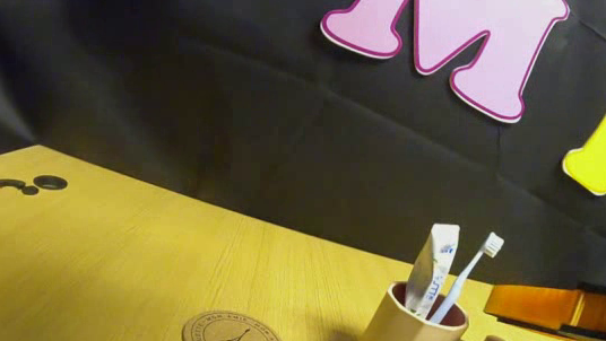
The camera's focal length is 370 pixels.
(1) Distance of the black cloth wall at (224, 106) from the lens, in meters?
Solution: 0.512 m
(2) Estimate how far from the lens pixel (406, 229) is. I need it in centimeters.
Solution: 59.2 cm
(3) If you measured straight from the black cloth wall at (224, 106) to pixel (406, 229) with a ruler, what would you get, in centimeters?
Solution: 37.3 cm
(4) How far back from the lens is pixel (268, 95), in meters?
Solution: 0.505 m
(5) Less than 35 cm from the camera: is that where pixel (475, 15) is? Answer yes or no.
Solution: no
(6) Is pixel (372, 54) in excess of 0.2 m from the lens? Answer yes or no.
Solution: yes
